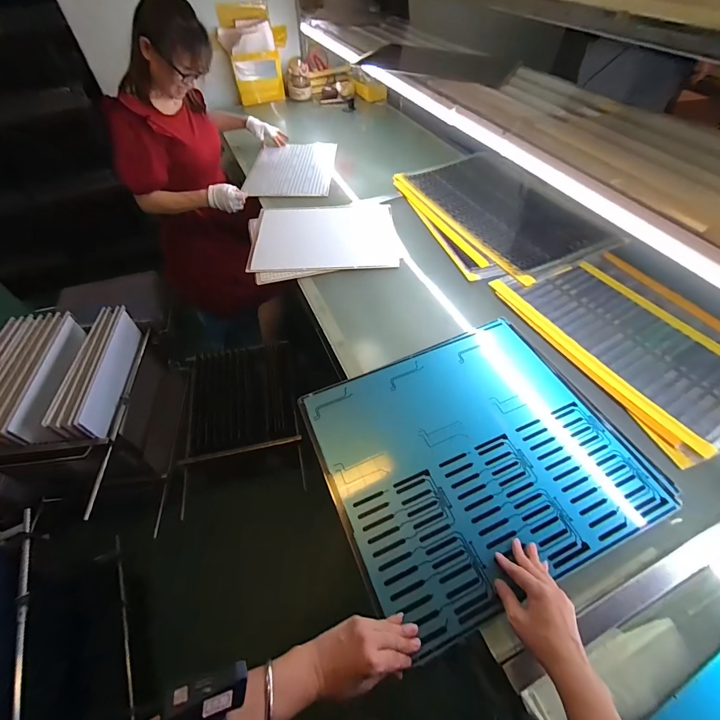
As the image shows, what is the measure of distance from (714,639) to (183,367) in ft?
5.606

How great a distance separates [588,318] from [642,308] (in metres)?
0.131

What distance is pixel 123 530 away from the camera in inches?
46.32

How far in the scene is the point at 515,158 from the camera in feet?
2.530

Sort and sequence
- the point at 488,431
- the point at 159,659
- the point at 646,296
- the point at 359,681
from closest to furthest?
the point at 359,681, the point at 488,431, the point at 646,296, the point at 159,659

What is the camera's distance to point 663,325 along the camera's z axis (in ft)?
2.714

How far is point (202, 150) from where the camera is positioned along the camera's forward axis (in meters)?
1.216

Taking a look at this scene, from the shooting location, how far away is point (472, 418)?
682 millimetres

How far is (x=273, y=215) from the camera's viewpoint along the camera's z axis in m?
1.109

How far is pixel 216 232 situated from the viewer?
163.8 cm

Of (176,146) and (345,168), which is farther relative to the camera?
(345,168)

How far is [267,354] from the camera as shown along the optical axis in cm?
140.2

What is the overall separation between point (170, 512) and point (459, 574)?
41.46 inches

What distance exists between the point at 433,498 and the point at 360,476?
12.4 centimetres

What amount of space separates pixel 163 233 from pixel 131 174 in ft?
1.694

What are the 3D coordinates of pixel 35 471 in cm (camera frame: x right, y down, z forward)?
(-102.9, 35.1, 113.0)

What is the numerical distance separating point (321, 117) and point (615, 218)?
1.784 metres

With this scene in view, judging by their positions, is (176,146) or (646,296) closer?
(646,296)

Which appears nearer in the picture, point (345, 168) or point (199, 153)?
point (199, 153)

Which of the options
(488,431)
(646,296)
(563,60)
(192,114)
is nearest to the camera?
(488,431)

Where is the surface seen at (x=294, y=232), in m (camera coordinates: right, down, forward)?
(-0.200, -0.388, 1.063)

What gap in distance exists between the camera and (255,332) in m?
1.822

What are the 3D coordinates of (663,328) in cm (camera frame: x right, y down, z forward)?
(69.7, -7.6, 82.6)
